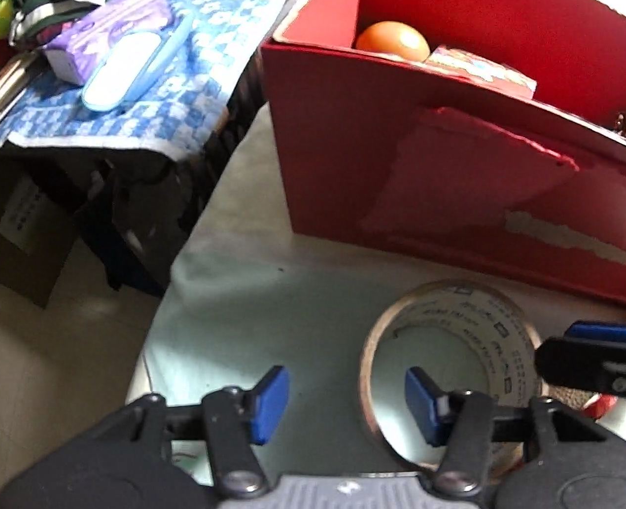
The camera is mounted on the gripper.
Q: Which of the two, the surface at x=118, y=396 or the surface at x=88, y=494, is further from the camera?
A. the surface at x=88, y=494
B. the surface at x=118, y=396
A: B.
Q: Find the distance between the surface at x=352, y=344 and the camera.
A. 310 mm
B. 187 mm
A: B.
Q: How far off is the surface at x=442, y=244 from whoever took this picture?
A. 90 mm
B. 176 mm
A: B.
Q: Give me the depth of the surface at x=350, y=54.
A. 27 mm
B. 42 mm
C. 98 mm
D. 64 mm
A: C.
Q: closer one? the surface at x=190, y=450 / the surface at x=534, y=206
A. the surface at x=190, y=450
B. the surface at x=534, y=206
A: B.
